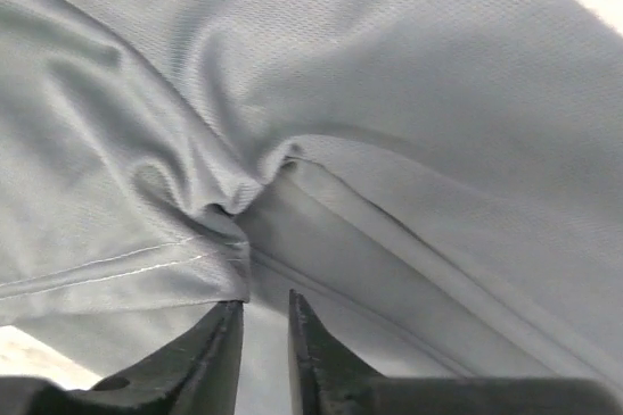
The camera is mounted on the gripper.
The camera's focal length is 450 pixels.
(1) fingertips to the grey cloth at (140,150) under 50 millimetres? Answer in JSON.
Solution: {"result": false}
